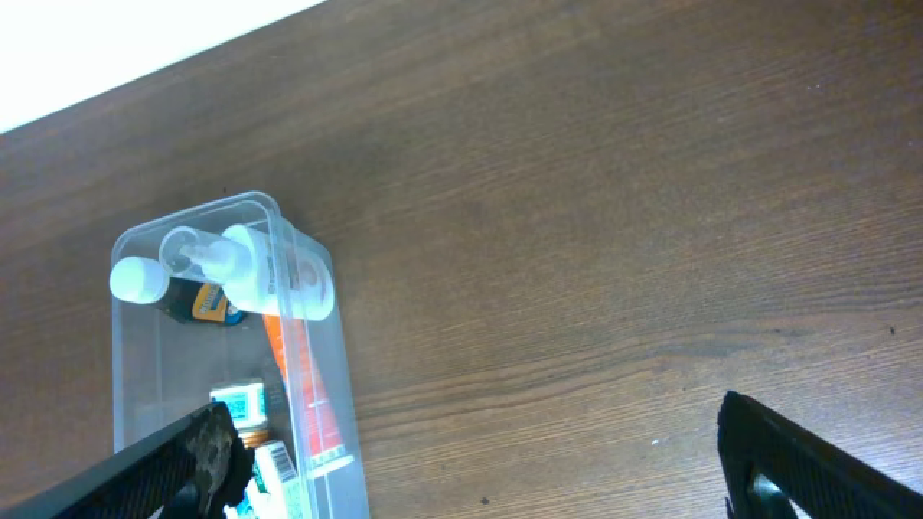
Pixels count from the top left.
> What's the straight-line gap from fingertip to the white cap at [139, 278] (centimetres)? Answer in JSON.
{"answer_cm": 29.7}
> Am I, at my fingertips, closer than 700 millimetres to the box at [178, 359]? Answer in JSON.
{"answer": true}
